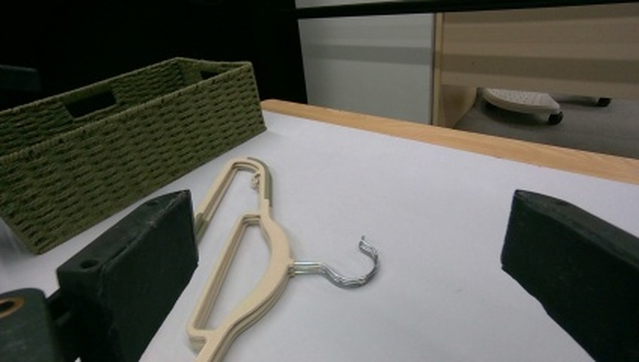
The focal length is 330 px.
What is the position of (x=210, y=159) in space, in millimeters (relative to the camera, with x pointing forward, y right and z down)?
(526, -174, -35)

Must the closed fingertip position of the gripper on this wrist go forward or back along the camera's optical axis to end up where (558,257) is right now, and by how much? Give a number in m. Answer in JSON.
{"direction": "back", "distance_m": 0.035}

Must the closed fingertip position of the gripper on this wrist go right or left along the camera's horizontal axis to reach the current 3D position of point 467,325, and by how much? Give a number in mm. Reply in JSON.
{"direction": "right", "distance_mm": 102}

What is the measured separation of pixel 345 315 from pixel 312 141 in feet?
1.070

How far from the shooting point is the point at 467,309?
253 mm

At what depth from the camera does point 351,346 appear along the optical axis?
24.3cm

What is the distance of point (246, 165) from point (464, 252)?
31.7 cm

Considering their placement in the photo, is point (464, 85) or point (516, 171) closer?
point (516, 171)

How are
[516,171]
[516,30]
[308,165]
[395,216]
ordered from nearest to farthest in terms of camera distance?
1. [395,216]
2. [516,171]
3. [308,165]
4. [516,30]

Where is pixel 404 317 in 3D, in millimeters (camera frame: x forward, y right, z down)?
(256, 67, 107)

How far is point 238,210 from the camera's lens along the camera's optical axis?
407 mm

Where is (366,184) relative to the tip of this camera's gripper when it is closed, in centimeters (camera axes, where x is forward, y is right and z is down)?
(30.0, 5.2, -0.1)

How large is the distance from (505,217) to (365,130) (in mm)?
269

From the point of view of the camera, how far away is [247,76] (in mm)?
542

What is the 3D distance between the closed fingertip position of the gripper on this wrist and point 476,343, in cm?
19.1

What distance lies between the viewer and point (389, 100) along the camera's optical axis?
1.674 m

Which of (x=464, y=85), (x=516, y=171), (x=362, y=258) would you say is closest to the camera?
(x=362, y=258)

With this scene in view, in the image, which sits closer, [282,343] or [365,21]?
[282,343]

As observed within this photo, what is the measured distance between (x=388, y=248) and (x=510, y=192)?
158 mm

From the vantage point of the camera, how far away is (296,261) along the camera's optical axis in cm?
32.0

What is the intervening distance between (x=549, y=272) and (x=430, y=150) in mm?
397

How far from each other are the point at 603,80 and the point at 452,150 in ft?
3.606

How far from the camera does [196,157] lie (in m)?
0.507

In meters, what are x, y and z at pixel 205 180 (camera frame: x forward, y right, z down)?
(0.480, -0.166, -0.001)

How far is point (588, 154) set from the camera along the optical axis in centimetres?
42.7

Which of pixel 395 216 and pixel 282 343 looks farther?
pixel 395 216

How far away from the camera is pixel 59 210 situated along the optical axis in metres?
0.388
